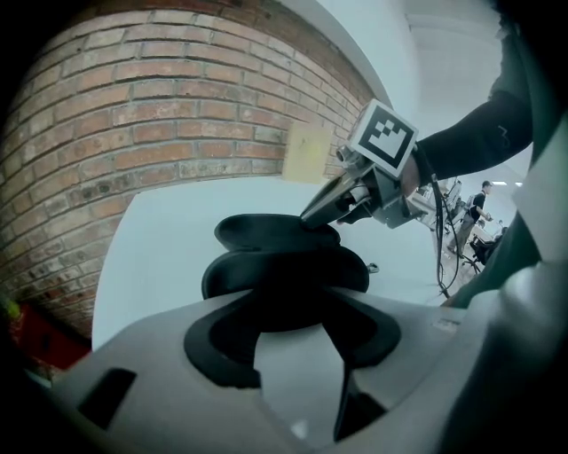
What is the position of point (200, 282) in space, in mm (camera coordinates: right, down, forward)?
(-93, 61, 121)

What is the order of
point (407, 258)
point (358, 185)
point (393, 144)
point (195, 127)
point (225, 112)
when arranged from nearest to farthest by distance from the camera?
point (393, 144) < point (358, 185) < point (407, 258) < point (195, 127) < point (225, 112)

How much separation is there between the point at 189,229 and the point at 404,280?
1.192 feet

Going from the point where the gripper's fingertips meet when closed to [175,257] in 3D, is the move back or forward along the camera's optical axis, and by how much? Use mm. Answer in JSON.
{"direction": "forward", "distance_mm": 27}

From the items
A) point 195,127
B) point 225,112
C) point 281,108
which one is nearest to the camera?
point 195,127

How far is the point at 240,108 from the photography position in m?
0.330

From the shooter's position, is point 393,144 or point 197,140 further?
point 197,140

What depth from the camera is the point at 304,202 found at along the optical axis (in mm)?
356

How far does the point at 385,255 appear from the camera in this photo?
0.723 feet

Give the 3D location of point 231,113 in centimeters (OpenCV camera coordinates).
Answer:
(-17.3, -34.4, 32.3)

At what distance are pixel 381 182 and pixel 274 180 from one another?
16.37 inches

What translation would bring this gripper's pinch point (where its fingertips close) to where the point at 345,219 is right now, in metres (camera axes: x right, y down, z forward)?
(0.091, -0.063, 0.107)

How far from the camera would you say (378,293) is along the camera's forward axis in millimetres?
151

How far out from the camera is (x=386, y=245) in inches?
9.86

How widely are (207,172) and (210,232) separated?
0.958ft

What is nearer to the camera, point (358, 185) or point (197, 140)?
point (358, 185)

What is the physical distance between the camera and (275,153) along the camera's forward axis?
1.646 feet

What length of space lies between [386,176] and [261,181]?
40.6 cm

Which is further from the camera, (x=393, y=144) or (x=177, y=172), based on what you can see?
(x=177, y=172)

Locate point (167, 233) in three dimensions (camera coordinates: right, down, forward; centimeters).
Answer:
(-18.6, 1.4, 16.6)

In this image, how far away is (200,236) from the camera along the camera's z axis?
0.588ft

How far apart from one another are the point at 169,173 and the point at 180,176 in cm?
3.5

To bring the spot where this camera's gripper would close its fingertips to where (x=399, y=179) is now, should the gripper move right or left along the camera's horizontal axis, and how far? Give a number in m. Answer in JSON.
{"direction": "right", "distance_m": 0.112}

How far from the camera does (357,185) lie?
142 millimetres

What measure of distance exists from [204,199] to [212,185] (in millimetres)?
100

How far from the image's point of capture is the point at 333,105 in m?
0.541

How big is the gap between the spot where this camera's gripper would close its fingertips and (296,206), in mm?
242
